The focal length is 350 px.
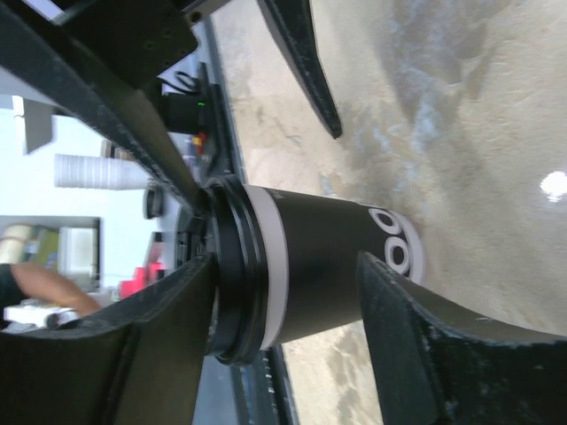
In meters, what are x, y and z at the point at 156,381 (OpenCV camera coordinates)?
(-0.032, 0.039, 0.082)

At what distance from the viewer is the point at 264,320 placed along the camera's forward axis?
0.466ft

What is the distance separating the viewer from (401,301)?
92 mm

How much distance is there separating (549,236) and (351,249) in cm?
8.2

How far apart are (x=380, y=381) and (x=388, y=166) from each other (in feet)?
0.464

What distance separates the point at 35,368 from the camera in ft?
0.156

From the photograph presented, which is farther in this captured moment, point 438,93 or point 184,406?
point 438,93

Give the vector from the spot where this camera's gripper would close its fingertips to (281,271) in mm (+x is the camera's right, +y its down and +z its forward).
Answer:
(-2, 4, -7)

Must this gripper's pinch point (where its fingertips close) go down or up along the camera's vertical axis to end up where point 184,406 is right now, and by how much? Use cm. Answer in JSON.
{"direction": "down", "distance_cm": 3.9}

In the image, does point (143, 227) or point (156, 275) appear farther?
point (143, 227)

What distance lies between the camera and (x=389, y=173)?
0.724 feet

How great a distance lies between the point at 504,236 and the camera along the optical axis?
6.19 inches

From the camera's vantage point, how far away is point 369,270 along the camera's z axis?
0.423 ft

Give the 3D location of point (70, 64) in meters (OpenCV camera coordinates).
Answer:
(-0.075, -0.053, 0.118)

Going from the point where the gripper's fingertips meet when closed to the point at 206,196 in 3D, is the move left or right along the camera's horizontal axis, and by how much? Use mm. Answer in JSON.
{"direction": "left", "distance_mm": 36}

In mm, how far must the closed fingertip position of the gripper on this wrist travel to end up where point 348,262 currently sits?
33

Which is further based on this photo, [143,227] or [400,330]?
[143,227]

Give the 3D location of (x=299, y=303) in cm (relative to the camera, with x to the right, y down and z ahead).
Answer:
(0.4, 3.7, 15.0)

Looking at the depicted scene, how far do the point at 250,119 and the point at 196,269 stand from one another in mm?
336

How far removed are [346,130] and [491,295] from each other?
0.150m

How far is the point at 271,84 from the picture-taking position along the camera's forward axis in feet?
1.227

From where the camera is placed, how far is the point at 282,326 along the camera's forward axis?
149 mm

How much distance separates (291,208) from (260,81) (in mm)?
291

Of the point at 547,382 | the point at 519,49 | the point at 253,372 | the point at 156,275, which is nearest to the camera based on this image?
the point at 547,382

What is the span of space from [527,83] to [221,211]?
14.2cm

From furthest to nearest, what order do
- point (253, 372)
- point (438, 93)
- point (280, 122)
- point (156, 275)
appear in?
point (156, 275)
point (253, 372)
point (280, 122)
point (438, 93)

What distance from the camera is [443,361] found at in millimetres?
68
